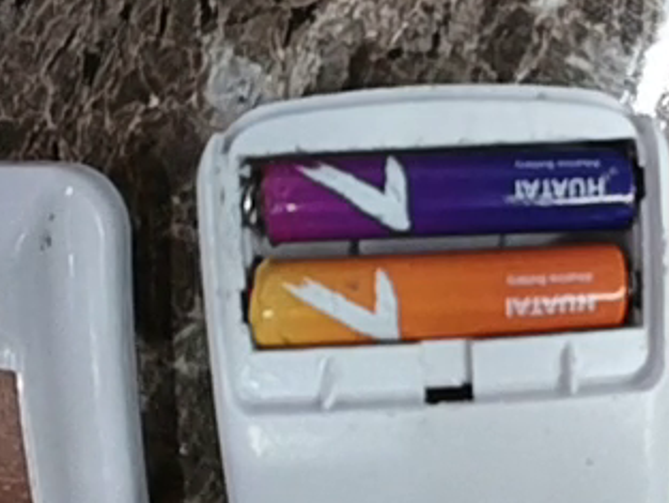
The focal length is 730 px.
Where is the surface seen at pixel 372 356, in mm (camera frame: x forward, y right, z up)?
(79, 4, -11)

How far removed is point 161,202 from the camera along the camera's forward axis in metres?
0.113

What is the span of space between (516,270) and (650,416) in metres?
0.023

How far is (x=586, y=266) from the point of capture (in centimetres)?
7.7

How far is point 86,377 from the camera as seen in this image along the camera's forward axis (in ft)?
0.325

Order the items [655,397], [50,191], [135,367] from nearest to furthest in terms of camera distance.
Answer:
[655,397] → [50,191] → [135,367]

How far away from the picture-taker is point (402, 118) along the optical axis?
0.259ft

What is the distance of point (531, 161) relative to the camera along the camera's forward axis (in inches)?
3.06

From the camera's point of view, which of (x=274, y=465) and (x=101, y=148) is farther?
(x=101, y=148)

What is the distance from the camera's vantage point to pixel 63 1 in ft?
0.356

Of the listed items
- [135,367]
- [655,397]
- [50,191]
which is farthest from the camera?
[135,367]

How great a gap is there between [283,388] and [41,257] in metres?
0.040

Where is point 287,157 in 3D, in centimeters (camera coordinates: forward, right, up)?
(8.1, -0.5, 1.0)

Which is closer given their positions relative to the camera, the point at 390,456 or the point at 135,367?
the point at 390,456

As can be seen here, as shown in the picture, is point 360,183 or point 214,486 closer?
point 360,183

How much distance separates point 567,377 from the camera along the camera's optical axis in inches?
3.01

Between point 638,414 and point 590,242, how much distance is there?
0.067ft

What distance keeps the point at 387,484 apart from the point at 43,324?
0.168 feet

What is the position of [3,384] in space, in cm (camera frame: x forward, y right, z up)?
(10.7, -5.3, -2.1)

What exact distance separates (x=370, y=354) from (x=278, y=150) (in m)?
0.024

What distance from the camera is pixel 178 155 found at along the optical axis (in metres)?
0.112

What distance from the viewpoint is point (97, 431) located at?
0.101m
